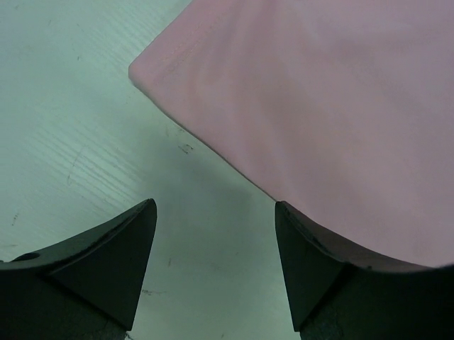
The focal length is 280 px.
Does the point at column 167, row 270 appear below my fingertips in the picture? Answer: Yes.
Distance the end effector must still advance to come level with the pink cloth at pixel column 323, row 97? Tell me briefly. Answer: 3.2 inches from the fingertips.
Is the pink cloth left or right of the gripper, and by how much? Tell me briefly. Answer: Around 2.8 inches right.
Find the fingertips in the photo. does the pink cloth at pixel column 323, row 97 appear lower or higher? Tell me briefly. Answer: The pink cloth at pixel column 323, row 97 is higher in the photo.
